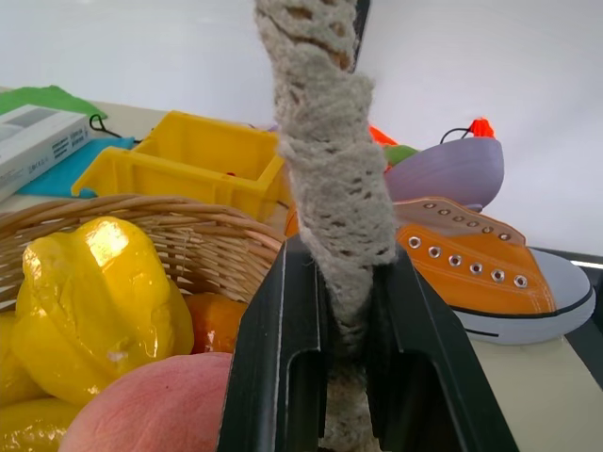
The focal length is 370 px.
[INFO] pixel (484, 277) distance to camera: 0.31 m
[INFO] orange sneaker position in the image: (480, 274)
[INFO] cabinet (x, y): Cabinet not found
